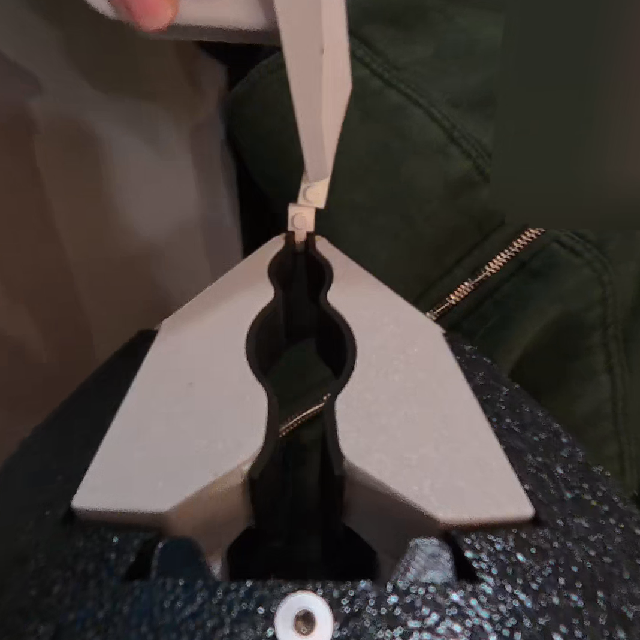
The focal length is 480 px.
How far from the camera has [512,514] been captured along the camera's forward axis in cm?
6.7

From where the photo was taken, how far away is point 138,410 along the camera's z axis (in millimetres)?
78

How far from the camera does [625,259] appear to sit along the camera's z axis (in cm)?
21.1

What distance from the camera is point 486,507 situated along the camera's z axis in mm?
68

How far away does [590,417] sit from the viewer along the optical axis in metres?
0.22

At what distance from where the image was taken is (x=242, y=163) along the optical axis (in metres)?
0.27

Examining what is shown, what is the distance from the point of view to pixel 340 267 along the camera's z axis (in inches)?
4.54
